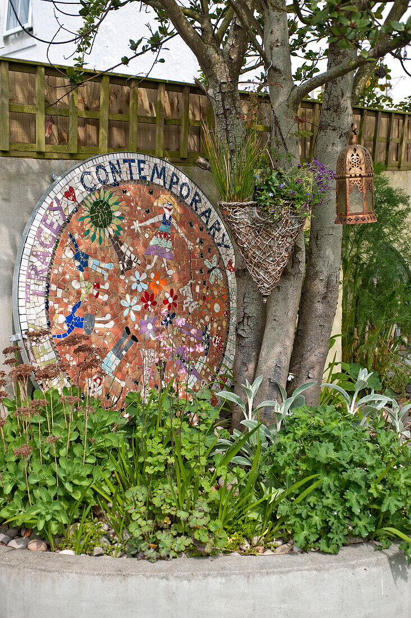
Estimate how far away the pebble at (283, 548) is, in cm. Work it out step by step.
Endpoints: (273, 552), (292, 546)
Real span ≈ 9.3 cm
Span in pixels = √((292 - 273)² + (552 - 546)²) = 20 px
Focal length ≈ 550 px
Distance from the camera = focal length · real span / span in pixels = 550 · 9.3 / 20 = 255.8 cm
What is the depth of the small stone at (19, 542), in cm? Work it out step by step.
Endpoints: (8, 543), (28, 543)
Real span ≈ 9.6 cm
Span in pixels = 28 - 8 = 20 px
Distance from the camera = focal length · real span / span in pixels = 550 · 9.6 / 20 = 264.0 cm
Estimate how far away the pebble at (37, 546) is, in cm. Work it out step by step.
Endpoints: (27, 544), (47, 546)
Real span ≈ 9.4 cm
Span in pixels = √((47 - 27)² + (546 - 544)²) = 20 px
Distance from the camera = focal length · real span / span in pixels = 550 · 9.4 / 20 = 258.5 cm
